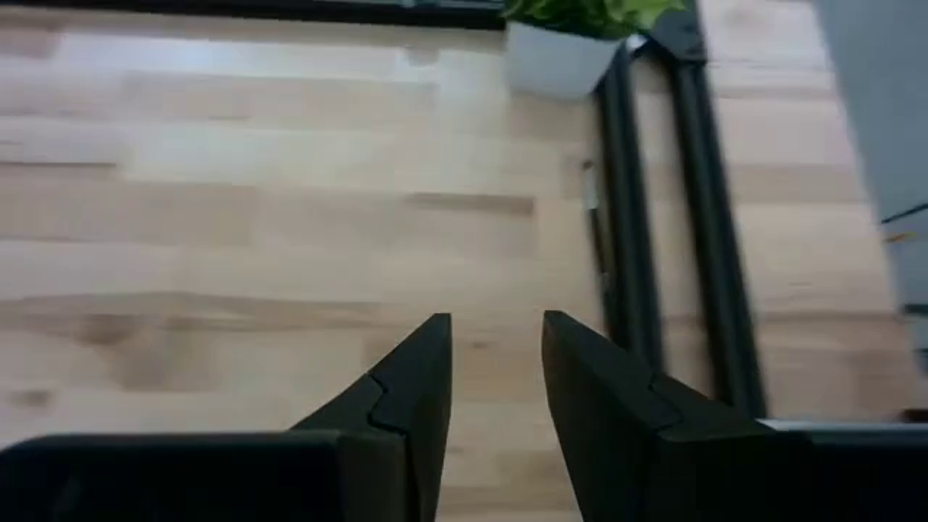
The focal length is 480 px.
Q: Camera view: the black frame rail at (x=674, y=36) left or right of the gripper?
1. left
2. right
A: 2. right
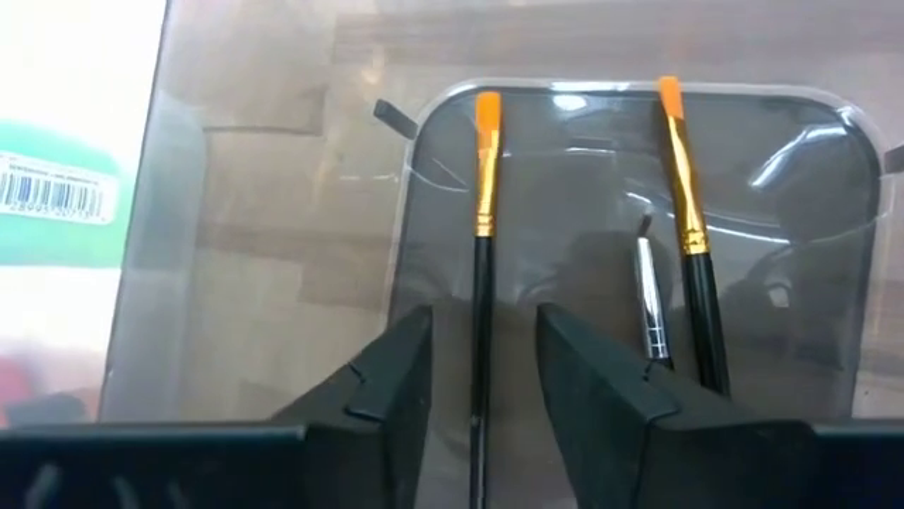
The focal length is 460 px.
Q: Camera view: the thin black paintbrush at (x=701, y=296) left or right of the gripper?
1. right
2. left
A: 1. right
